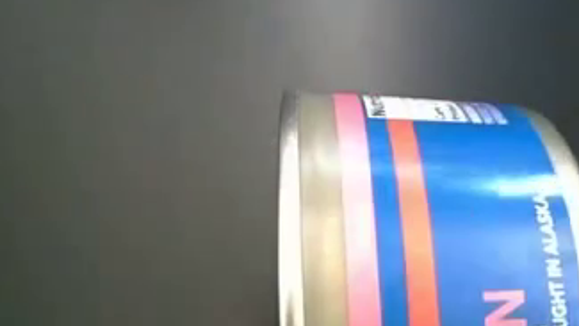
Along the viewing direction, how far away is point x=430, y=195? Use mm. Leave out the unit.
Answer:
77
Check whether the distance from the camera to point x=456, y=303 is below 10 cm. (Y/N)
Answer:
Y.
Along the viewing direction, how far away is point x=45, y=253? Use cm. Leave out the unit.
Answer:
17.5
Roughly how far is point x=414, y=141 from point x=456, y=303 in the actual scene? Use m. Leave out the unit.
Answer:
0.025
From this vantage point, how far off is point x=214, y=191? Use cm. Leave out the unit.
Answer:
16.7
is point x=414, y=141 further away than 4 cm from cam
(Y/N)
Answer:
Y.
